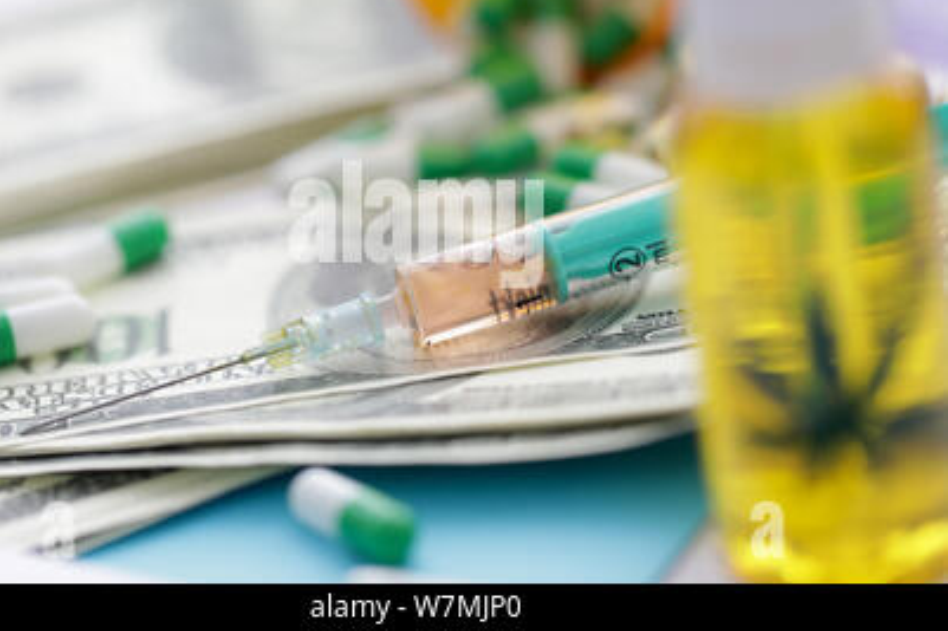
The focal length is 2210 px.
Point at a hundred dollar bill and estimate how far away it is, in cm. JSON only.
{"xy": [433, 407], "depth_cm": 26.5}
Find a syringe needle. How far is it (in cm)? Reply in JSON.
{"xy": [145, 391], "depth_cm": 27.7}
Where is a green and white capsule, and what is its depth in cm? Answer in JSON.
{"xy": [15, 334], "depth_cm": 29.2}
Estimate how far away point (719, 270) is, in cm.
23.2
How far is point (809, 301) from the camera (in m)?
0.23
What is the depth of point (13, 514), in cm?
26.4
